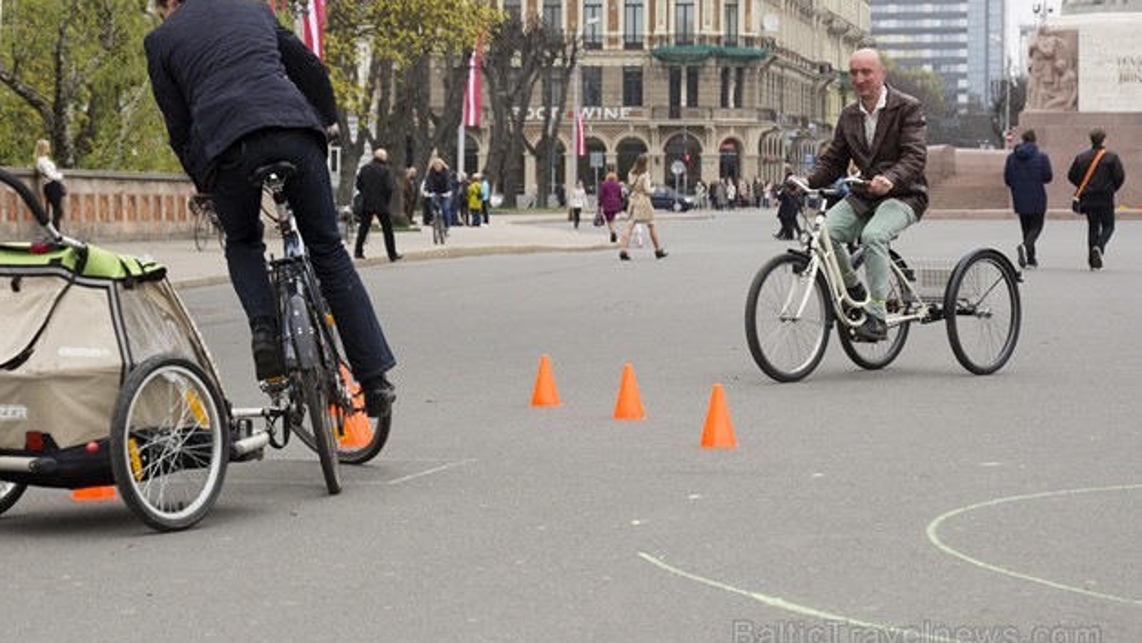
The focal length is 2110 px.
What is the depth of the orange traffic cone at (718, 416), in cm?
888.3
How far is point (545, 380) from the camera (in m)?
10.688
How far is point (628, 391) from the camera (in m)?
10.086
